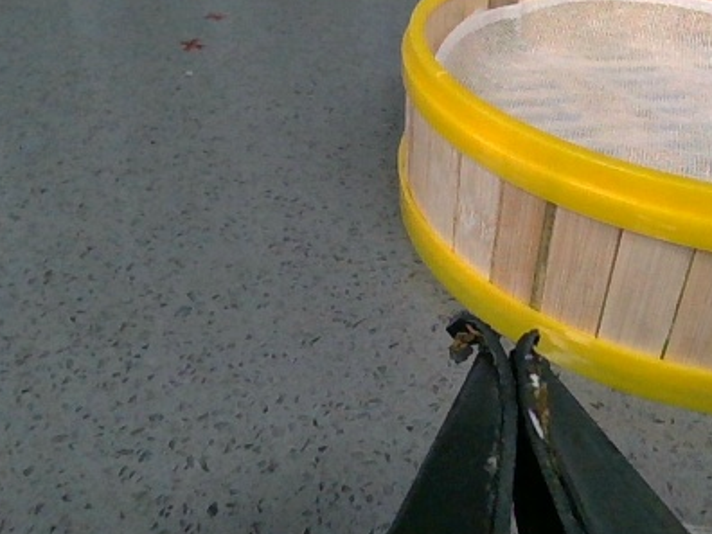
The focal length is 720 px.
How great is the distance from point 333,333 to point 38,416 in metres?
0.079

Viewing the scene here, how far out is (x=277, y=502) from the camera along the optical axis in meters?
0.172

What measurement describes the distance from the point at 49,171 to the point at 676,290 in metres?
0.238

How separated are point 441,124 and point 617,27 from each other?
172 mm

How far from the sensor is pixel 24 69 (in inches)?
14.75

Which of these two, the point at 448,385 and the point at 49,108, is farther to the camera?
the point at 49,108

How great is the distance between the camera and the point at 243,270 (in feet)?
0.789

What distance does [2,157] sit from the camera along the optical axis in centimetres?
30.3

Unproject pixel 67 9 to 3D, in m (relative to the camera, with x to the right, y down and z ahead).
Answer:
(-0.175, -0.158, 0.448)

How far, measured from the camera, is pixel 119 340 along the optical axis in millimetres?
216

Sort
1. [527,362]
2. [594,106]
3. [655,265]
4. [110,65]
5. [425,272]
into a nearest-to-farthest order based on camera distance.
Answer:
[527,362], [655,265], [425,272], [594,106], [110,65]

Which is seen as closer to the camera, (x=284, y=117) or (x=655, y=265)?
(x=655, y=265)

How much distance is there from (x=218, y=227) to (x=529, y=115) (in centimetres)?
12.2

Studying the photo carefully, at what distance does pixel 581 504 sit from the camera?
0.069 meters

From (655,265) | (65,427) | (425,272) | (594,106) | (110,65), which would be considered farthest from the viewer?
(110,65)

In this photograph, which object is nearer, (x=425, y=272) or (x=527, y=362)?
(x=527, y=362)

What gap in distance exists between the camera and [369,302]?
22.7 centimetres

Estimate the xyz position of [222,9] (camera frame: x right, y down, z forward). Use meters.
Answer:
(-0.083, -0.161, 0.450)

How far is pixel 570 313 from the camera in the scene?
0.191 meters

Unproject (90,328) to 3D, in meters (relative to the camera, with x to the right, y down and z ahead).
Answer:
(-0.077, 0.017, 0.220)

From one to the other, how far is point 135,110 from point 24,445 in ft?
0.622

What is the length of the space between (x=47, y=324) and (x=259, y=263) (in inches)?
2.55

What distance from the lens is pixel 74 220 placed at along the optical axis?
265 mm
